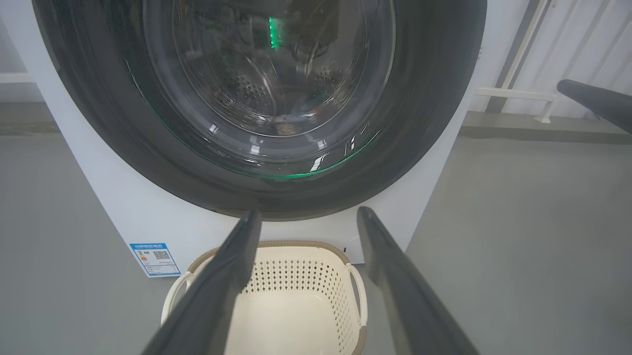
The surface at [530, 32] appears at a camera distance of 41.2 inches.
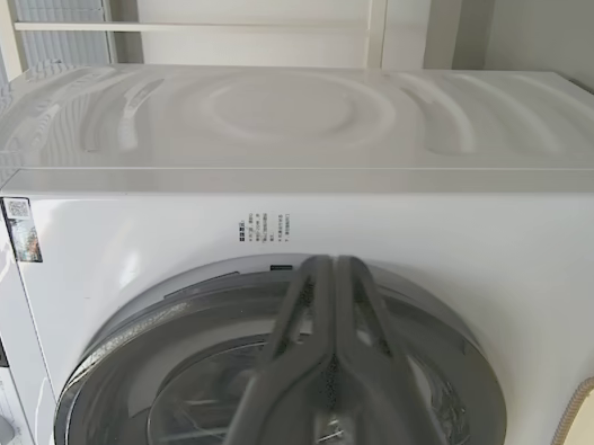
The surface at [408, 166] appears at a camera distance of 19.7 inches.
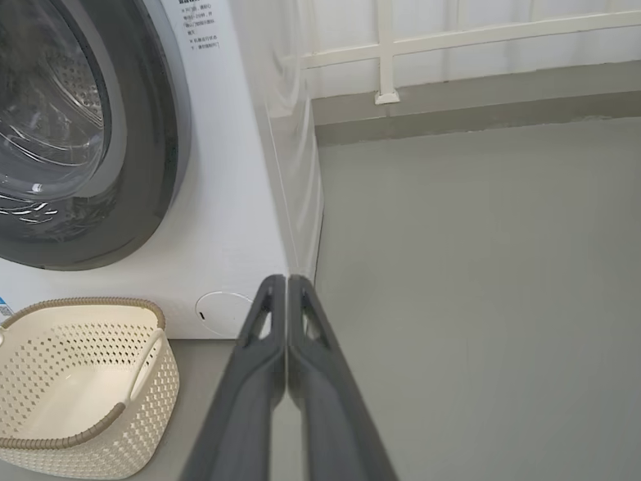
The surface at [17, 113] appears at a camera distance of 17.6 inches.
